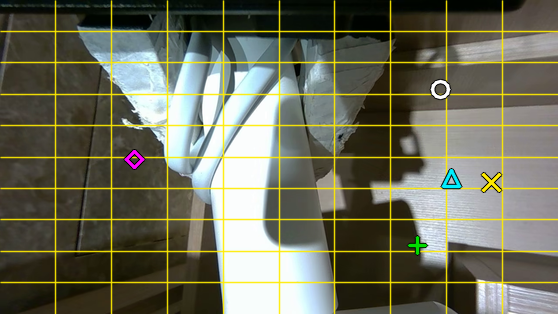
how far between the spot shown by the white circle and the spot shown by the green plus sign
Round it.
About 18 cm
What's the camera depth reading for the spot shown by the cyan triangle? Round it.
About 33 cm
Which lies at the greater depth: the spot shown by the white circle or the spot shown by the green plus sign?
The spot shown by the green plus sign
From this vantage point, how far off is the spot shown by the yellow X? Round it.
About 31 cm
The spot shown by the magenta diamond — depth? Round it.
About 37 cm
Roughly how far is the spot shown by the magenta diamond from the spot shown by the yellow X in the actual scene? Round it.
About 44 cm
